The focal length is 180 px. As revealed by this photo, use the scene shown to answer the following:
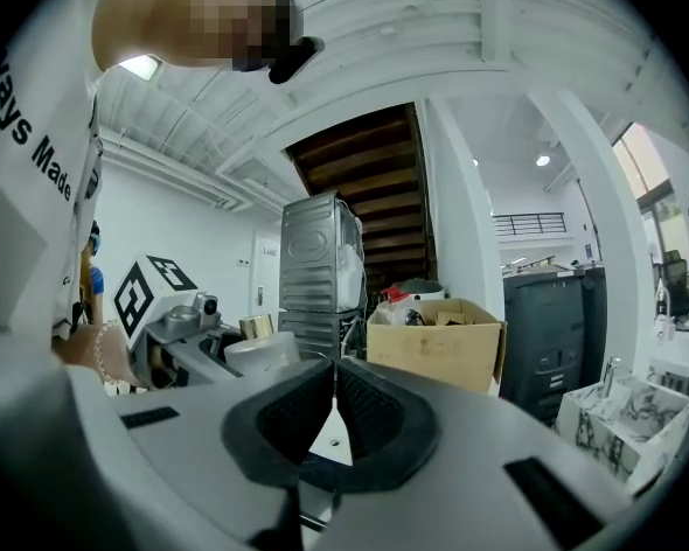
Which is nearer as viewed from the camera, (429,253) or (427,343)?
(427,343)

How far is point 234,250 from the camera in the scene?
2.288 meters

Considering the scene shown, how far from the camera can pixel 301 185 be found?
6.366ft

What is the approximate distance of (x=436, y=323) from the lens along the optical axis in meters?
1.000

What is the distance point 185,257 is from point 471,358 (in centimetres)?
268.8

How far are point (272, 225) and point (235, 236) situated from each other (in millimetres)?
791

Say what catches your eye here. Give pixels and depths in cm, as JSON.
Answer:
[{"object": "cardboard box", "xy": [436, 335], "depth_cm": 58.6}, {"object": "bottle", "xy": [261, 350], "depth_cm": 12.0}, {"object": "tall metal appliance", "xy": [322, 266], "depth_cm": 112.8}]

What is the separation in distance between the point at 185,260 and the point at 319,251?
1.819 metres

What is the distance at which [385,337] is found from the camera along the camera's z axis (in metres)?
0.670

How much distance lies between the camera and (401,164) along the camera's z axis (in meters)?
1.555

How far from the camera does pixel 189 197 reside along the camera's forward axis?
1.677m

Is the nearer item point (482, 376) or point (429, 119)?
point (482, 376)

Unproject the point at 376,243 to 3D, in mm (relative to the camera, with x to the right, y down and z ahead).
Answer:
(443, -442, 2378)

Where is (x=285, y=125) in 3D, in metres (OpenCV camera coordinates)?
(-0.479, -1.249, 1.148)

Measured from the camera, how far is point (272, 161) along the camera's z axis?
155.4 centimetres

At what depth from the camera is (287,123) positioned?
1.129 m

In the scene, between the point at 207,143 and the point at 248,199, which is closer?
the point at 207,143

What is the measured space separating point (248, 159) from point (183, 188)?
0.919m
